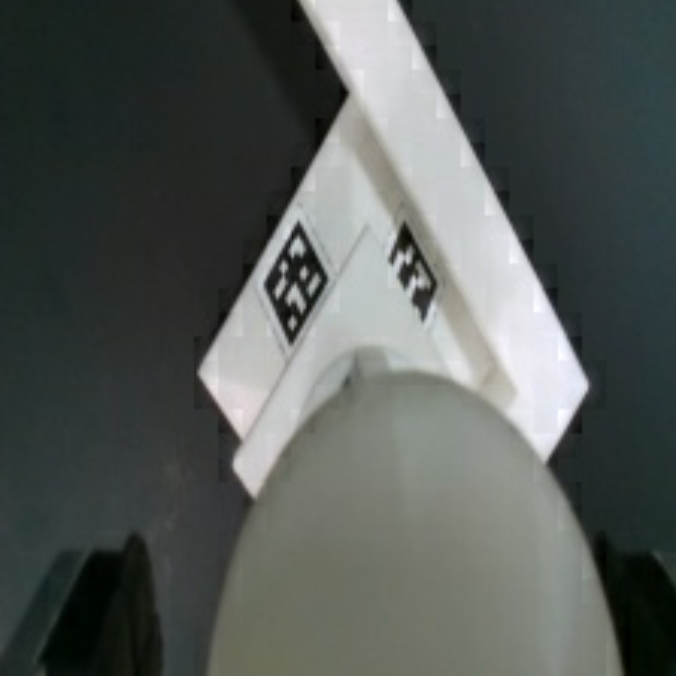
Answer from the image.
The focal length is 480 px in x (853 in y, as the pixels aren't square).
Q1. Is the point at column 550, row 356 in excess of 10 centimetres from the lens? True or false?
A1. true

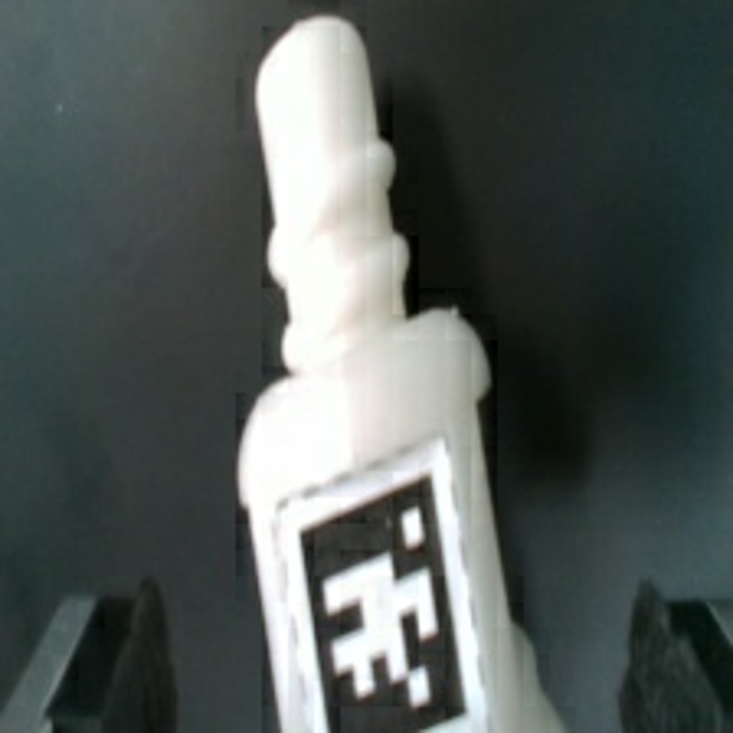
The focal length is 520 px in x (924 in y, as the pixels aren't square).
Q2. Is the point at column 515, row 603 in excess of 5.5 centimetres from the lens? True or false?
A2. true

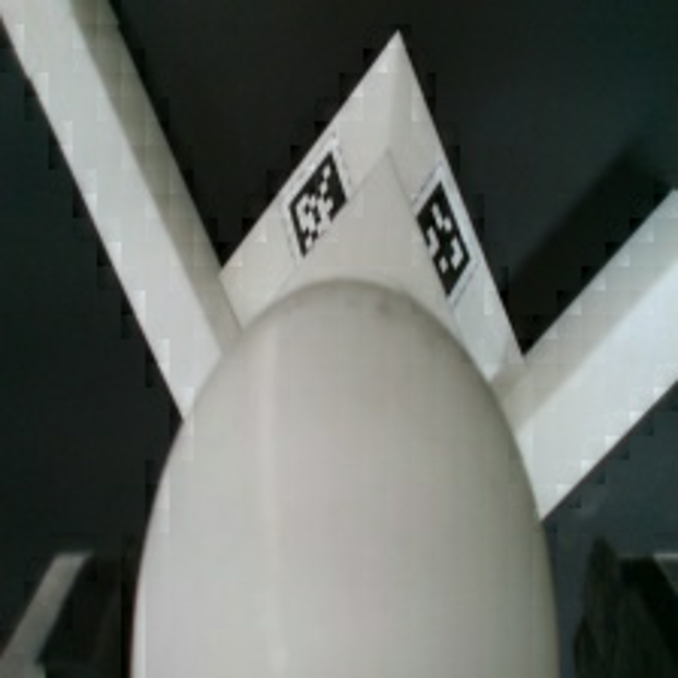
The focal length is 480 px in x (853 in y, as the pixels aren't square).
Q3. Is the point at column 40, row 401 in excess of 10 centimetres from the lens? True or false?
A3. true

